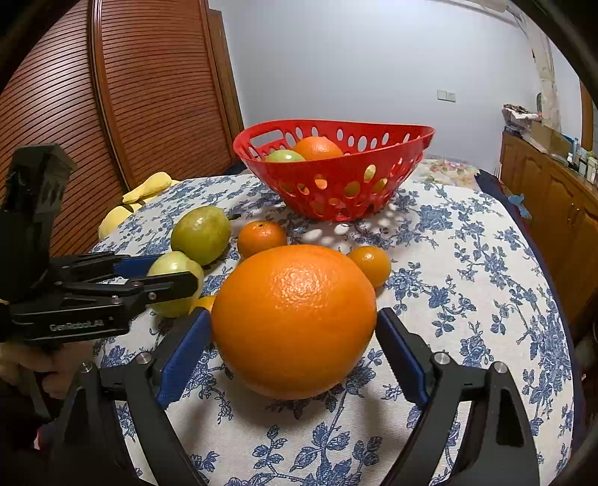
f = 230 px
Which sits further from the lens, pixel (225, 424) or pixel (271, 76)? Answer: Checking pixel (271, 76) against pixel (225, 424), the farther from the camera turns out to be pixel (271, 76).
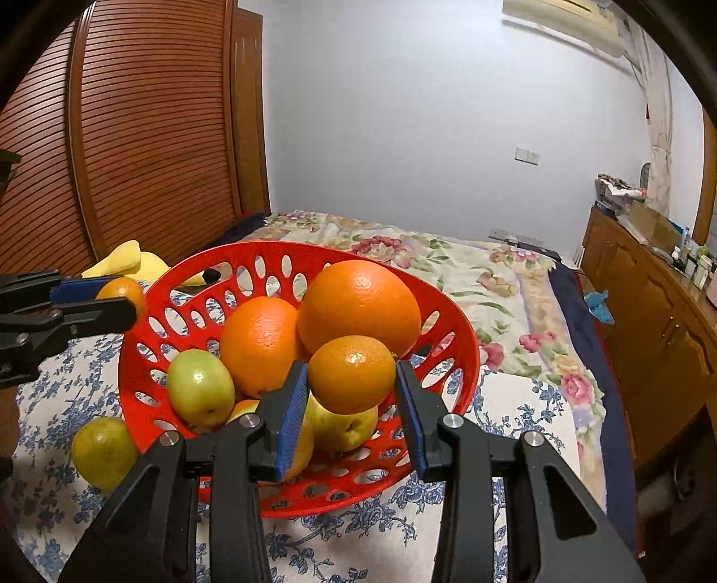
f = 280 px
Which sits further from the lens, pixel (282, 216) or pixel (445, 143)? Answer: Checking pixel (445, 143) against pixel (282, 216), the farther from the camera turns out to be pixel (445, 143).
